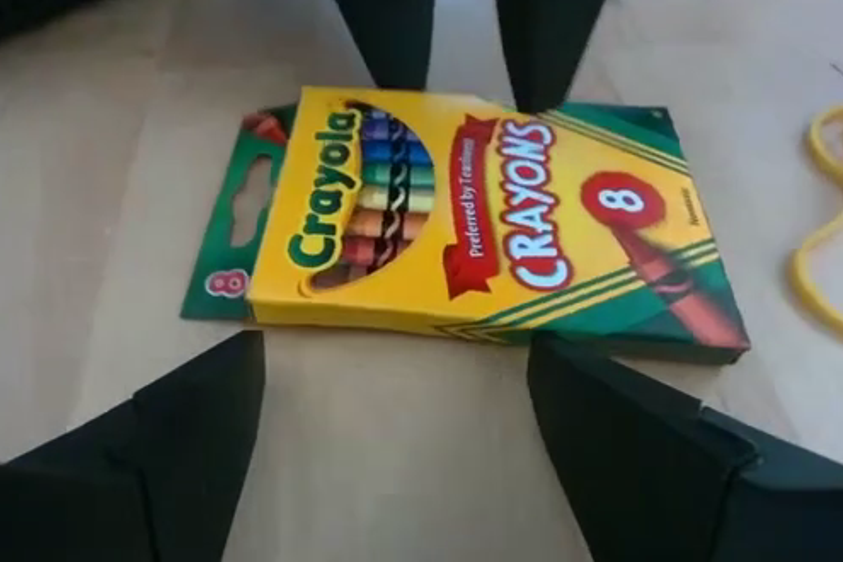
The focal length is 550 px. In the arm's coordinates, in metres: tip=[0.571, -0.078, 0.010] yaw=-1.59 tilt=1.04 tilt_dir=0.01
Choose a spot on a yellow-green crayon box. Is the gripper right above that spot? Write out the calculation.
Yellow-green crayon box: at (475, 222)
Spot straight below the gripper: (393, 375)
Offset right in the image ≈ 0.019 m
Offset up in the image ≈ 0.031 m
Image right, in the arm's axes = (cos(yaw), sin(yaw)) = (cos(-1.59), sin(-1.59)) = (-0.019, -1.000)
Image up, in the arm's axes = (-sin(yaw), cos(yaw)) = (1.000, -0.019)
Move = offset right × image right + offset up × image up = 0.019 × (-0.019, -1.000) + 0.031 × (1.000, -0.019) = (0.031, -0.020) m
Goal = tip + move = (0.571, -0.078) + (0.031, -0.020) = (0.602, -0.098) m
Distance to move = √(0.031² + (-0.020)²) = 0.037 m
Lined up (within 0.02 m)? 0.037 ≥ 0.02, so no
